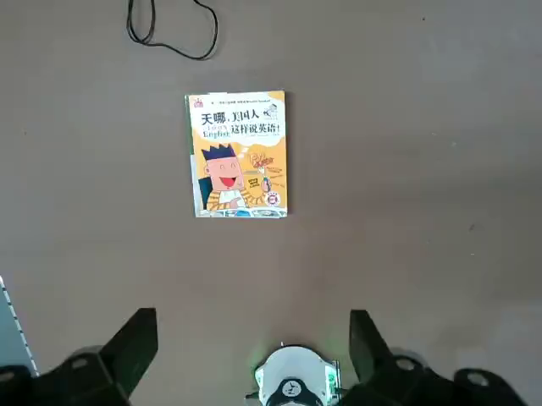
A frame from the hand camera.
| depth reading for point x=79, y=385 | 0.085m |
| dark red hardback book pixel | not in view |
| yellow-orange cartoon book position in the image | x=239, y=153 |
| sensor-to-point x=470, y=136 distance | 0.602m |
